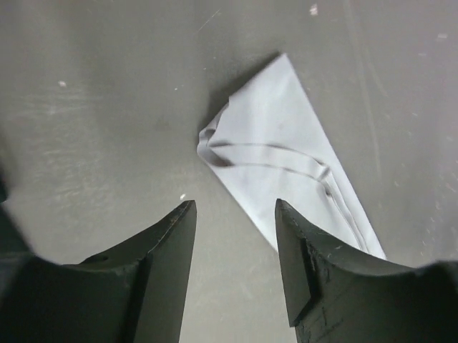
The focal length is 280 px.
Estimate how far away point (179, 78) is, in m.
0.18
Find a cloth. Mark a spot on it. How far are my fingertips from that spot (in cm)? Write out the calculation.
Where the fingertips would meet: at (234, 208), depth ≈ 14.9 cm
Cloth: at (266, 146), depth ≈ 21.1 cm
Forward = object depth − fingertip depth = 21.1 − 14.9 = 6.2 cm
Right of the fingertips ≈ 2.5 cm
Down from the fingertips ≈ -3.8 cm
Total distance = √(forward² + right² + down²) = √(6.2² + 2.5² + (-3.8)²) = 7.7 cm
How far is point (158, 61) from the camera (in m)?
0.17
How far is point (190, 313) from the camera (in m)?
0.25
